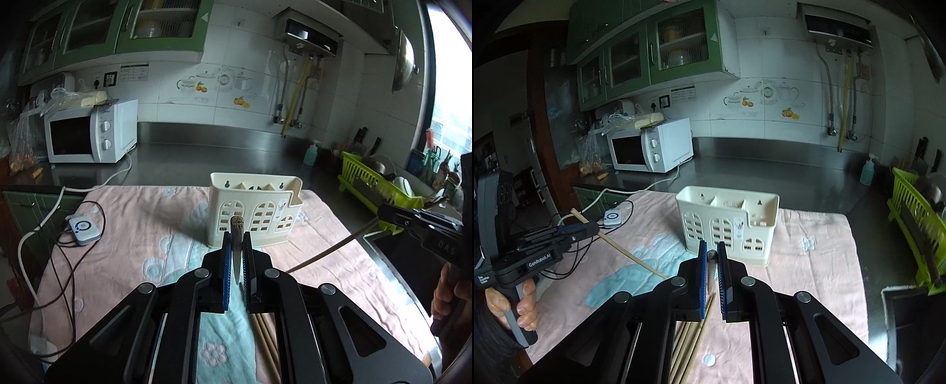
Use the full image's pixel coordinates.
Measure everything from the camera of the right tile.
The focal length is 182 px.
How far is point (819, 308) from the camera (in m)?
0.056
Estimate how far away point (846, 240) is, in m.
0.376
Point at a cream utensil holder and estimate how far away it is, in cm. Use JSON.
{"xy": [728, 224], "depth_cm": 32.8}
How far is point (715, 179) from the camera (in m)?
0.801
